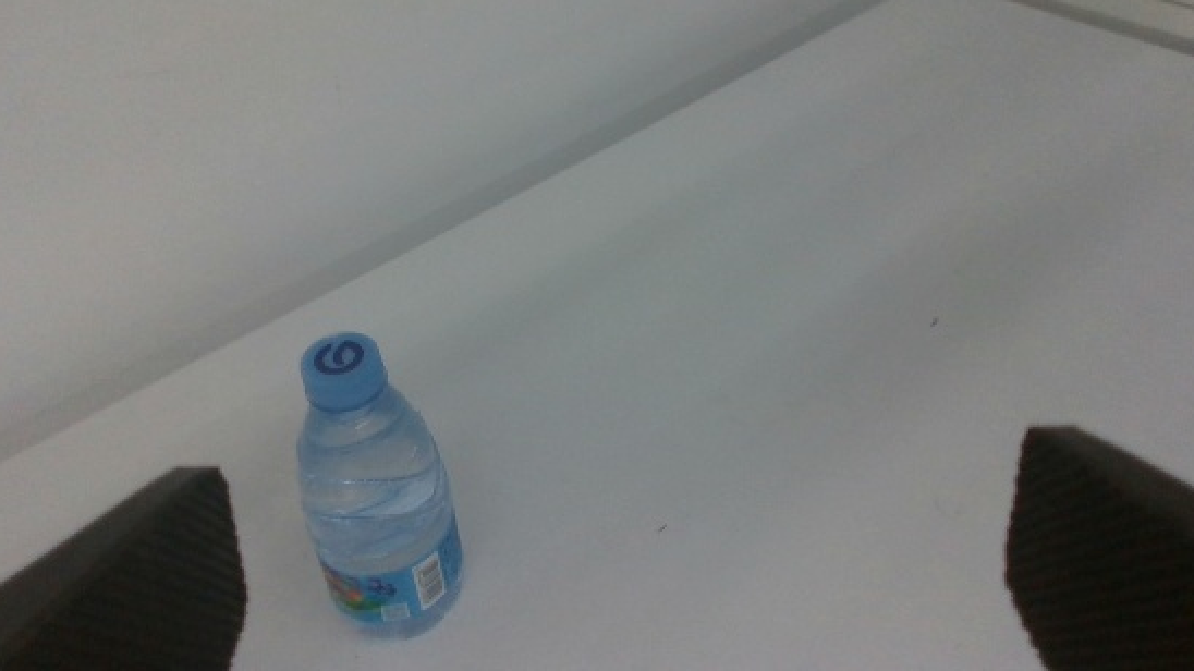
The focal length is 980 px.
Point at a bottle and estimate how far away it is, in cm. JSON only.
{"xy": [375, 486], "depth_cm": 40.6}
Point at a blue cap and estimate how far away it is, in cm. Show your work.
Pixel: (343, 362)
Endpoints: (302, 382), (383, 362)
Size in the image = √((383 - 302)² + (382 - 362)²) = 83 px
True size ≈ 3.1 cm
Distance = focal length · true size / size in the image = 980 · 3.1 / 83 = 36.6 cm
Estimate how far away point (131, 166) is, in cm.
59.9
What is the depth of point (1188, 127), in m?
0.73
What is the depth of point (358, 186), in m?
0.71
